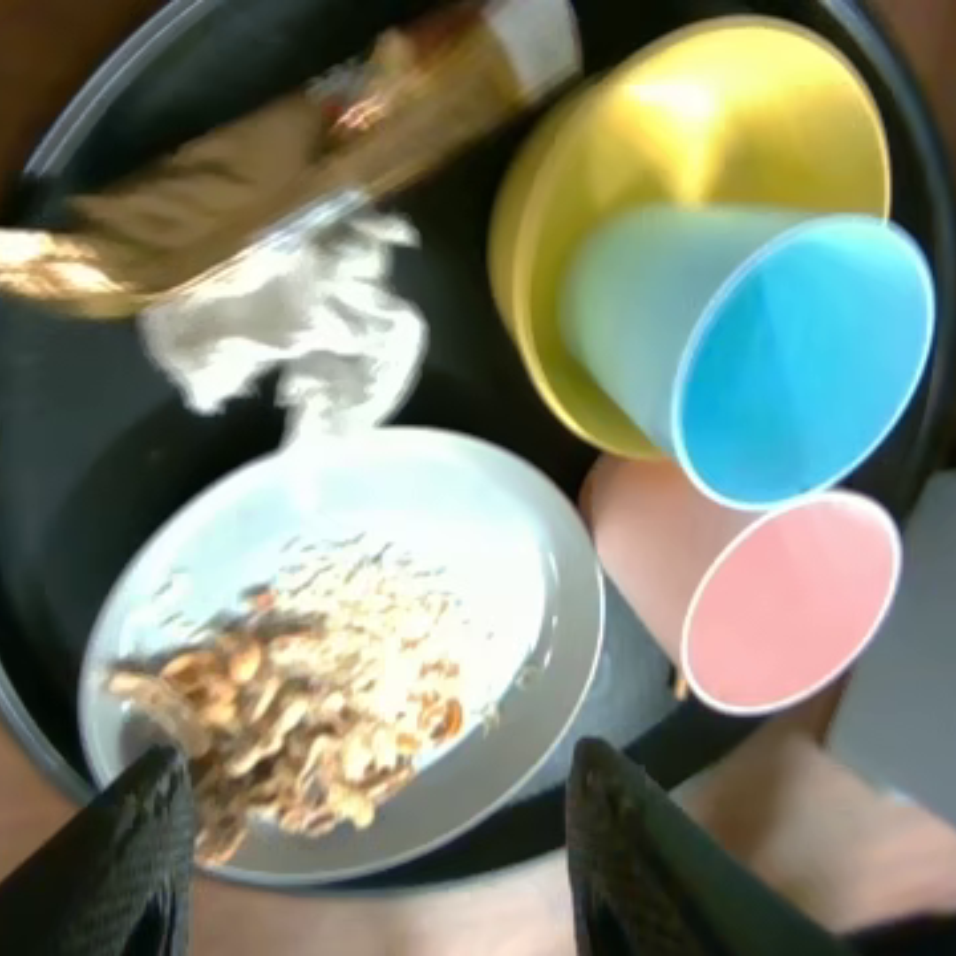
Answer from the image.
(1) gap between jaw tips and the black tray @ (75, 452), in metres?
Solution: about 0.191 m
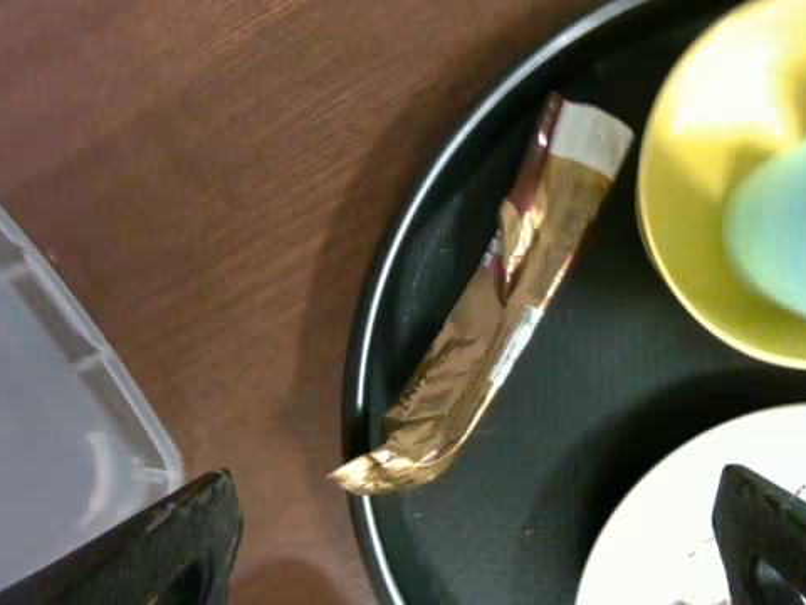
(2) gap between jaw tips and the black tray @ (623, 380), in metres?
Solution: about 0.144 m
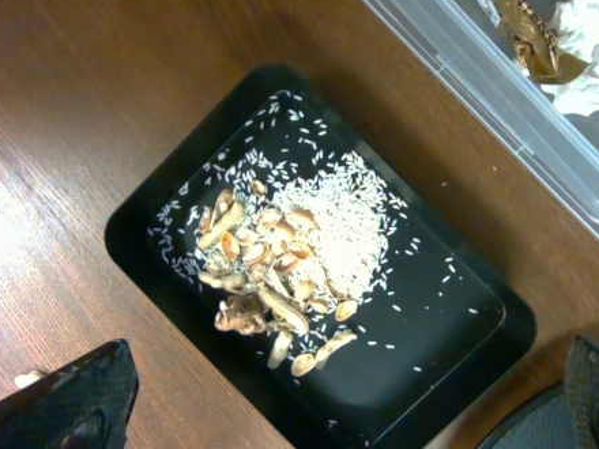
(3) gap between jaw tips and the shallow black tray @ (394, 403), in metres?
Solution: about 0.277 m
